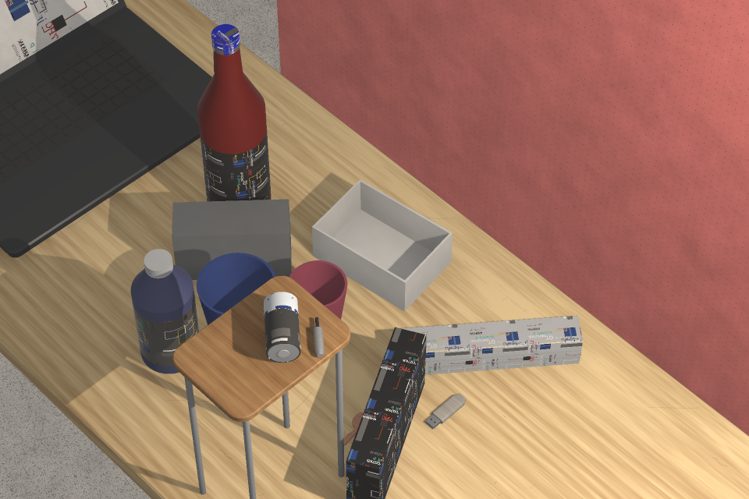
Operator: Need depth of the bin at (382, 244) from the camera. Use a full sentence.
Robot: Along the camera's viewing axis, the bin at (382, 244) is 221 cm out.
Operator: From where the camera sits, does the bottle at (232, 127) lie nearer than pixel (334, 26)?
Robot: yes
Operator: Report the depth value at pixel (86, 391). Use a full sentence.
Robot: From the lens, pixel (86, 391) is about 209 cm away.
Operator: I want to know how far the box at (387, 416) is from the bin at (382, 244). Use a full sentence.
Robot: Going straight from the box at (387, 416) to the bin at (382, 244) covers 32 cm.
